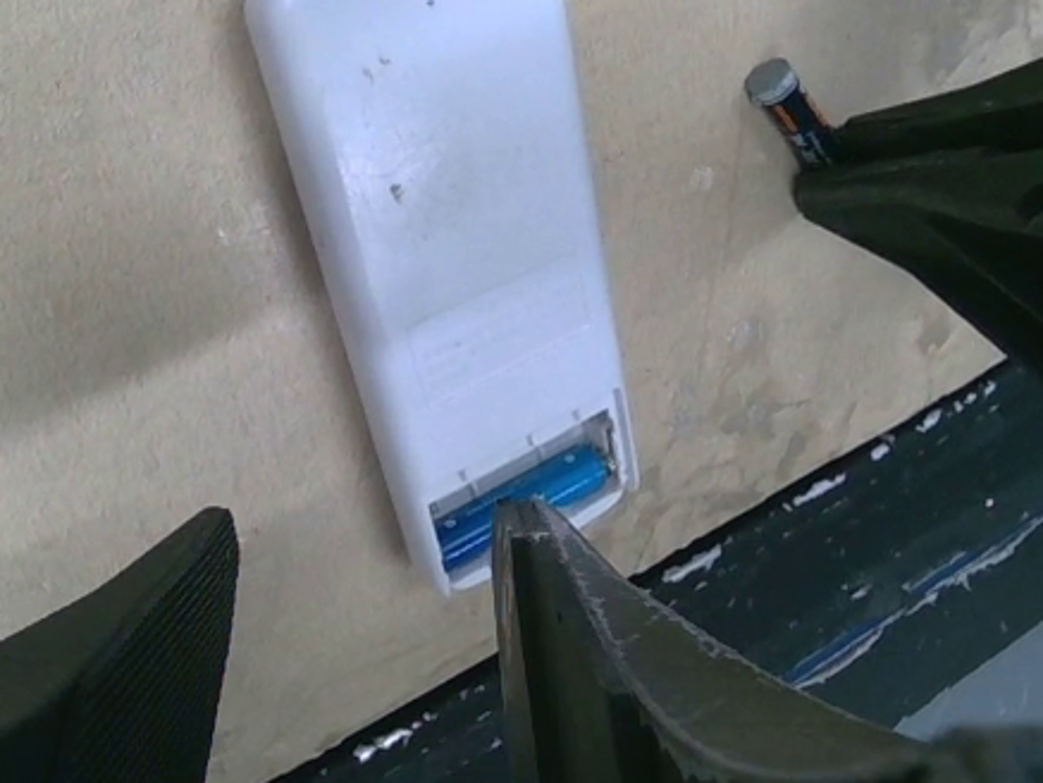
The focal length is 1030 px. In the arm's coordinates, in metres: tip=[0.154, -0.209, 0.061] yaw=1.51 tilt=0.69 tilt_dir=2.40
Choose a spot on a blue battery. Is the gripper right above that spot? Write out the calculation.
Blue battery: pixel (576, 473)
Going straight down, the gripper lands at: (256, 391)
Error right in the picture ≈ 0.068 m
Error up in the picture ≈ -0.027 m
Picture right, in the arm's axes = (cos(yaw), sin(yaw)) = (cos(1.51), sin(1.51)) = (0.061, 0.998)
Picture up, in the arm's axes = (-sin(yaw), cos(yaw)) = (-0.998, 0.061)
Move = error right × picture right + error up × picture up = 0.068 × (0.061, 0.998) + (-0.027) × (-0.998, 0.061) = (0.031, 0.066) m
Goal = tip + move = (0.154, -0.209) + (0.031, 0.066) = (0.185, -0.143) m
Distance to move = √(0.031² + 0.066²) = 0.073 m
Lined up (within 0.02 m)? 0.073 ≥ 0.02, so no
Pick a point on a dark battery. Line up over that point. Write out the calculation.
Dark battery: pixel (779, 96)
Going straight down, the gripper lands at: (256, 391)
Error right in the picture ≈ 0.120 m
Error up in the picture ≈ 0.051 m
Picture right, in the arm's axes = (cos(yaw), sin(yaw)) = (cos(1.51), sin(1.51)) = (0.061, 0.998)
Picture up, in the arm's axes = (-sin(yaw), cos(yaw)) = (-0.998, 0.061)
Move = error right × picture right + error up × picture up = 0.120 × (0.061, 0.998) + 0.051 × (-0.998, 0.061) = (-0.044, 0.123) m
Goal = tip + move = (0.154, -0.209) + (-0.044, 0.123) = (0.110, -0.086) m
Distance to move = √((-0.044)² + 0.123²) = 0.131 m
Lined up before moving (within 0.02 m)? 0.131 ≥ 0.02, so no
